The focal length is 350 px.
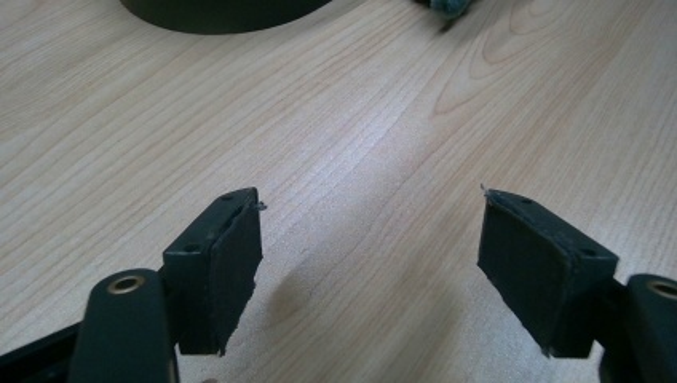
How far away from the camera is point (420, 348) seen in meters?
0.11

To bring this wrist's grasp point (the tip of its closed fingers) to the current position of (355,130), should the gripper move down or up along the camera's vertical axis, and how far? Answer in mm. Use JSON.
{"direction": "up", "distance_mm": 34}

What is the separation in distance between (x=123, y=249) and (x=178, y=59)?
0.10 metres

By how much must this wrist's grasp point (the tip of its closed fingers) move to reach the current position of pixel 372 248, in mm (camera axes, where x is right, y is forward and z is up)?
(2, 9, -12)

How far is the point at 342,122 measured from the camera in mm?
152

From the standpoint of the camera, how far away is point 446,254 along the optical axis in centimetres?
12.2

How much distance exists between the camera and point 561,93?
160 mm

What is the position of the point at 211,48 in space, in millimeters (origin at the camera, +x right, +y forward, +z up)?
(-66, 178, 74)

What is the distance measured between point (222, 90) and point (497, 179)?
5.03 inches

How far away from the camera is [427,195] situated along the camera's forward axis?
0.13m

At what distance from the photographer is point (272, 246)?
12.4cm

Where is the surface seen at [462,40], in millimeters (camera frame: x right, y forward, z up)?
(64, 180, 79)

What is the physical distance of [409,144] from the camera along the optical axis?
146 millimetres

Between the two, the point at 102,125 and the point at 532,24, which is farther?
the point at 532,24

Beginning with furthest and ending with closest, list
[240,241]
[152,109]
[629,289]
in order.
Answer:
[152,109] > [240,241] > [629,289]

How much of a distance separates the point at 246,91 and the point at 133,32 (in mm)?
81

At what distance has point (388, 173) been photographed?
139 mm

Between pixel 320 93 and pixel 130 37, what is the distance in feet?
0.36

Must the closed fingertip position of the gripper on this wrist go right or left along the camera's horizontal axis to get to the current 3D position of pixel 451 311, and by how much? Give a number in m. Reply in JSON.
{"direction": "right", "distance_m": 0.027}

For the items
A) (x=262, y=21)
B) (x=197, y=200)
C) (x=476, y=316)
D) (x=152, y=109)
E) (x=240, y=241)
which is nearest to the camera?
(x=240, y=241)

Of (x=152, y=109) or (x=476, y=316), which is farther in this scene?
(x=152, y=109)

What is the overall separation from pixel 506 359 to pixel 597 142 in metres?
0.10

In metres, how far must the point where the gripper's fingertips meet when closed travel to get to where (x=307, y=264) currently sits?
0.03

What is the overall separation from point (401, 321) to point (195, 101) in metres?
0.13

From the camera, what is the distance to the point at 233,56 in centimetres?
17.4

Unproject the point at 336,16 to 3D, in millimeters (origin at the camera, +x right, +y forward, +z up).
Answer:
(-1, 191, 97)

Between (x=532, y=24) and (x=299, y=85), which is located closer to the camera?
(x=299, y=85)
